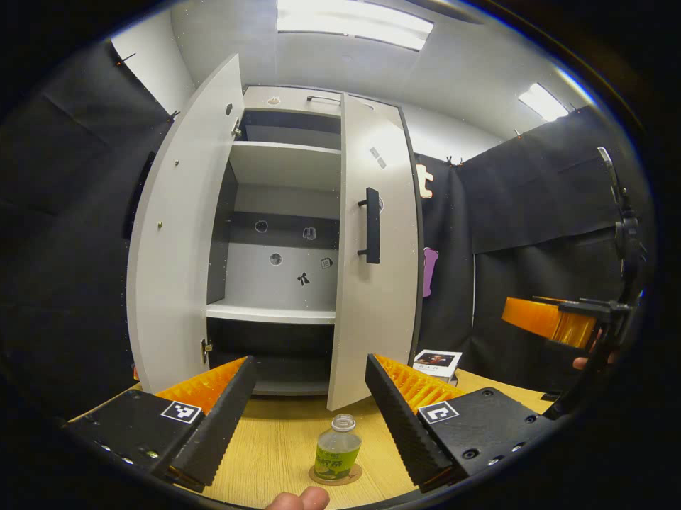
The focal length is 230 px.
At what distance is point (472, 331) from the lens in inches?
44.79

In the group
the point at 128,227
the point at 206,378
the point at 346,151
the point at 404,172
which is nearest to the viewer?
the point at 206,378

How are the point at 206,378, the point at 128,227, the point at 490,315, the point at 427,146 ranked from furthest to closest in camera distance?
the point at 427,146 > the point at 490,315 > the point at 128,227 > the point at 206,378

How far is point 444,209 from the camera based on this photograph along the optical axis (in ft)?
3.990

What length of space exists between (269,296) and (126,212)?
2.545 ft

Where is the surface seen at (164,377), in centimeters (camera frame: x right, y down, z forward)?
(-19.9, 16.3, 16.9)

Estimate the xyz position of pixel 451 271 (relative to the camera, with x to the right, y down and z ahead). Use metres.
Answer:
(0.612, 0.100, 1.155)

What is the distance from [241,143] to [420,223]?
1.621ft

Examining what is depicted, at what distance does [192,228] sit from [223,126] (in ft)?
0.805

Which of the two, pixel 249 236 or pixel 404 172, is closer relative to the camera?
pixel 404 172

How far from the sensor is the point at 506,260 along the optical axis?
0.952 metres

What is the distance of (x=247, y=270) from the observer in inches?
26.25

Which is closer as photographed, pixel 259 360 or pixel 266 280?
pixel 259 360

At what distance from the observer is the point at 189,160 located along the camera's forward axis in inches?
9.03

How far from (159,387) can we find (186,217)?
0.253m

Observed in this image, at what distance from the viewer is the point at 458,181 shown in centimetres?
120.4

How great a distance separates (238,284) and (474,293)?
1.218 metres

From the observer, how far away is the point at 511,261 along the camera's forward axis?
36.44 inches

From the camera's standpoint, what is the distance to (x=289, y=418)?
1.441 ft

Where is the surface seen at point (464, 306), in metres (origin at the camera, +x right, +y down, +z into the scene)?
(0.715, 0.325, 1.146)

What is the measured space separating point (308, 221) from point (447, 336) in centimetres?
104.8

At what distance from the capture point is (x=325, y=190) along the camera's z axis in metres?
0.746

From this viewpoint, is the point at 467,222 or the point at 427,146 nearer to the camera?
the point at 467,222
